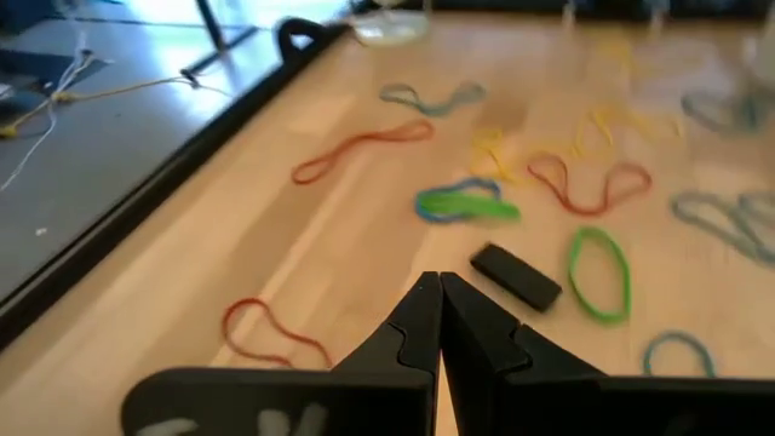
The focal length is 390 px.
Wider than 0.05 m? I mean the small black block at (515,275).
No.
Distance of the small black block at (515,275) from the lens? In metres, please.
0.252
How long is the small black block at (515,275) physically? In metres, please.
0.057
